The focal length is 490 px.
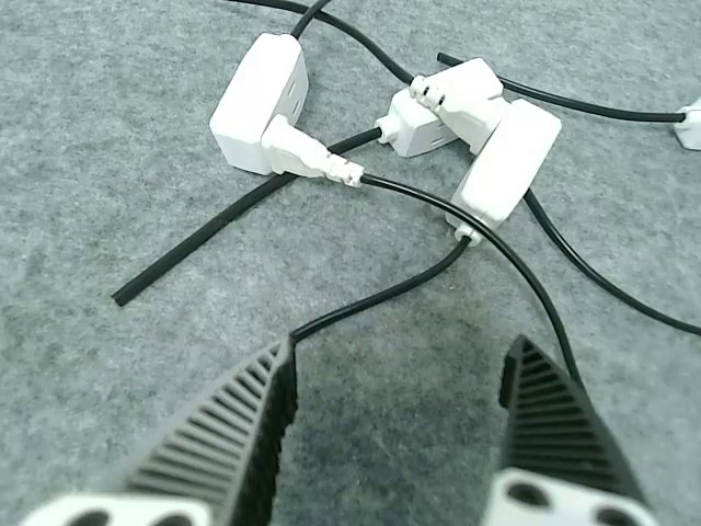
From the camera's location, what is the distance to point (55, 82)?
0.214 metres

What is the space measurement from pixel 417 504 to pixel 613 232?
5.93 inches

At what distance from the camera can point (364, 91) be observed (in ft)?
0.802

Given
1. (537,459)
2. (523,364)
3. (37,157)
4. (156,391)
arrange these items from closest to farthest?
(537,459), (523,364), (156,391), (37,157)

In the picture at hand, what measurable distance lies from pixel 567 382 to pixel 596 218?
15.7 centimetres

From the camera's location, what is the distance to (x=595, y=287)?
0.208 metres

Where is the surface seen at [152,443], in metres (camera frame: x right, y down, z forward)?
(-0.033, 0.030, 0.084)

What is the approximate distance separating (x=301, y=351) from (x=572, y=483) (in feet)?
0.369

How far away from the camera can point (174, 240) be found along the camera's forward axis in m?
0.187

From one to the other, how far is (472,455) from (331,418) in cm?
4.9

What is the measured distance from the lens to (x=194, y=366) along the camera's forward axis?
166mm

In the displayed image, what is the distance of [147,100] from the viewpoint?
0.715 feet

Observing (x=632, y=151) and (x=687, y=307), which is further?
(x=632, y=151)

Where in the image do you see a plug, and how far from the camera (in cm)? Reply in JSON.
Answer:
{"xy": [310, 157], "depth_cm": 18.4}

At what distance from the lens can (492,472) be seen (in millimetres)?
165

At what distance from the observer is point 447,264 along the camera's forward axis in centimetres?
18.2

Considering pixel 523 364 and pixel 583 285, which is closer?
pixel 523 364

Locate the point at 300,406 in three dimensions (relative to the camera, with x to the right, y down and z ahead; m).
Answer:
(-0.016, 0.047, 0.165)
